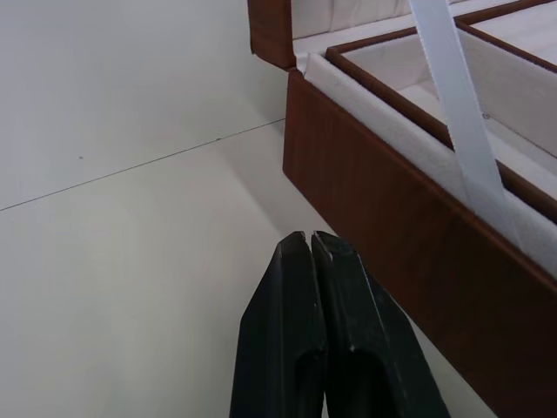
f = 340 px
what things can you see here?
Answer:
i can see a brown box with a pale lining, a white ribbon, a white surface and black gripper fingers.
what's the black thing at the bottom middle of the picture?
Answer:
the gripper's fingers
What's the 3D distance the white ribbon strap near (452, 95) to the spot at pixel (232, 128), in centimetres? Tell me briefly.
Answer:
Around 12.9 cm.
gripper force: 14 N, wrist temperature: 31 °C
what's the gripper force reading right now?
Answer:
the gripper force is reading 14 N.
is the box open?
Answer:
yes, its lid is up and you can see inside.
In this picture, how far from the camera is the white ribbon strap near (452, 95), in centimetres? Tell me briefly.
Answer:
That's 8.1 cm.
